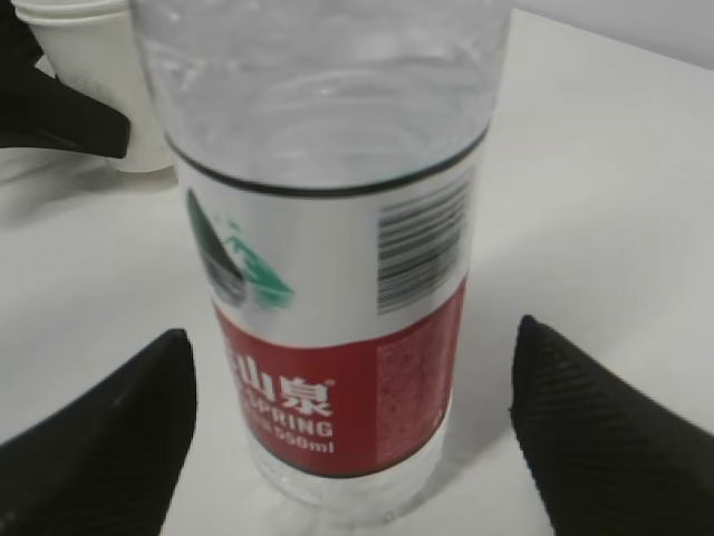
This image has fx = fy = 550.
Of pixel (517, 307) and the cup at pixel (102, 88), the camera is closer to pixel (517, 307).
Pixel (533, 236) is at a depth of 26.7 centimeters.
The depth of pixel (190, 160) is 9.1 centimeters.
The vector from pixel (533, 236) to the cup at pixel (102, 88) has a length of 22.2 centimeters.
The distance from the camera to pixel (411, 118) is 8.7 centimeters.
